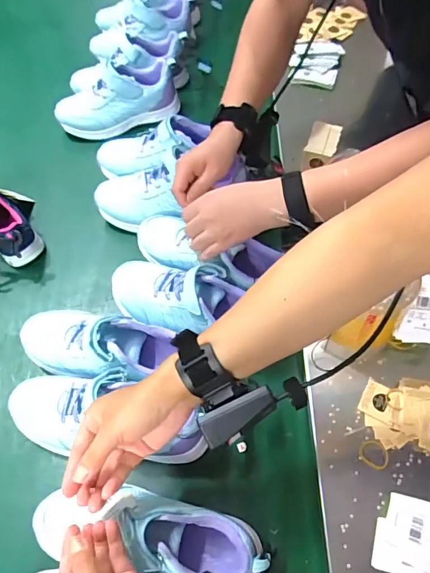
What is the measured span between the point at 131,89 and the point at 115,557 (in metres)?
0.739

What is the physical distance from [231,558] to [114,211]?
510mm

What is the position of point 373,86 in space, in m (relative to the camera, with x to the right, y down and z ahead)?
(0.322, -0.390, 0.913)

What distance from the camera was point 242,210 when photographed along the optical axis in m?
0.497

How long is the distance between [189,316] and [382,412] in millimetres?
261

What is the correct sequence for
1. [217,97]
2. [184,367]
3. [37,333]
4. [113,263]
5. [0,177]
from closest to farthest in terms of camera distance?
[184,367], [37,333], [113,263], [0,177], [217,97]

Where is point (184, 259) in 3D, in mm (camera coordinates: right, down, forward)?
(-42, -29, 594)

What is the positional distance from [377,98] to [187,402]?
82.0 centimetres

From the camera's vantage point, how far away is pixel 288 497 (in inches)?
17.50

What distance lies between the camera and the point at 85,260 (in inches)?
26.36

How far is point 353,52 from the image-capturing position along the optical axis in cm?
88.7

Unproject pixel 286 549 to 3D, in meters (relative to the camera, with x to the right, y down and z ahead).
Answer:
(0.079, 0.290, 0.414)

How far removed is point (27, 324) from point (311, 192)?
1.262ft

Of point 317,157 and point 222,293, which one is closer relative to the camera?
point 222,293

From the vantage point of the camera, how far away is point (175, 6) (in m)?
0.960

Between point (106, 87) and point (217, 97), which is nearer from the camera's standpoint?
point (106, 87)

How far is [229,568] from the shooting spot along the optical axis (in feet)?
1.281

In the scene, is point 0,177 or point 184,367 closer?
point 184,367

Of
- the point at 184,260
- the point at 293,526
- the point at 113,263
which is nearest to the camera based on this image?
the point at 293,526

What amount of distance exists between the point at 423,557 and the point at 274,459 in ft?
0.597

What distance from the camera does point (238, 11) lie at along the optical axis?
115.9cm

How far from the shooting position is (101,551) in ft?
1.091

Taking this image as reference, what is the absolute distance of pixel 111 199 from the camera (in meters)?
0.673
